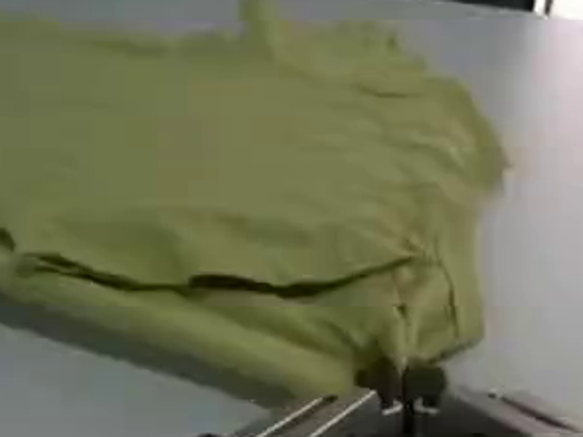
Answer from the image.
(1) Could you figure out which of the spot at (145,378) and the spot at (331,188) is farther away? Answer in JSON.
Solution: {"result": "spot at (331,188)"}
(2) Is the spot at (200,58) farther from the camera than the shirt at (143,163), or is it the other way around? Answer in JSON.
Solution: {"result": "spot at (200,58)"}
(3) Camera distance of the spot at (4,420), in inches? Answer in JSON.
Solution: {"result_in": 9.2}
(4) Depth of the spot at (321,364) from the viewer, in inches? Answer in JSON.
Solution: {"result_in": 9.3}
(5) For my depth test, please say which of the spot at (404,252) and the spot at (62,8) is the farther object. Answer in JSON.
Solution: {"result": "spot at (62,8)"}
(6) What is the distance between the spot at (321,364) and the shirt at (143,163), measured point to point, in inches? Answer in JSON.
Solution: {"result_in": 7.0}
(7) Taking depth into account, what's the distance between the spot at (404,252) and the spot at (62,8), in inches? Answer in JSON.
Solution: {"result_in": 17.9}
